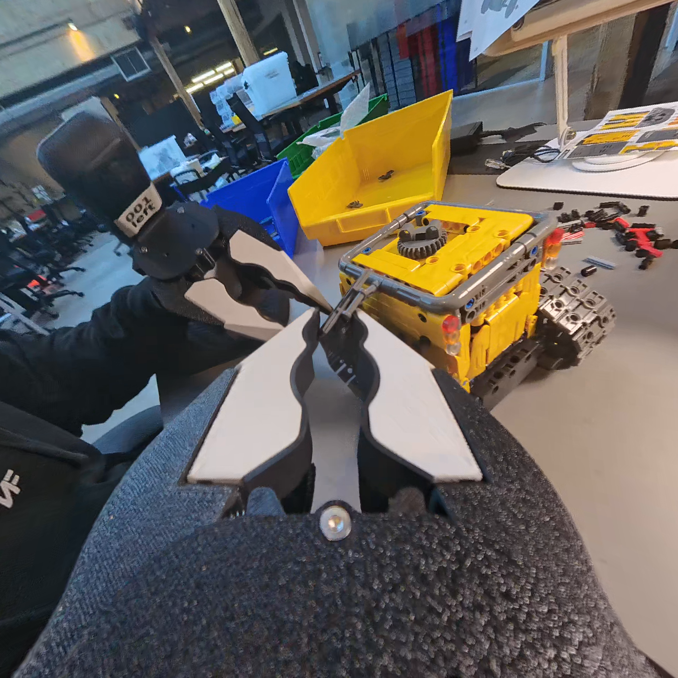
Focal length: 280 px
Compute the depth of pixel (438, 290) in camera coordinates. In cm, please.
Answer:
14.0
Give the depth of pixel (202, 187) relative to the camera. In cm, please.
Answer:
197.4
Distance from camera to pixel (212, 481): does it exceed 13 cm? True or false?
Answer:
False
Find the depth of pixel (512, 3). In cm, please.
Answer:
28.9
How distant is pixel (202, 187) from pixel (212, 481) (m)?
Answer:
2.381
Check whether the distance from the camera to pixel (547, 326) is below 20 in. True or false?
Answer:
True
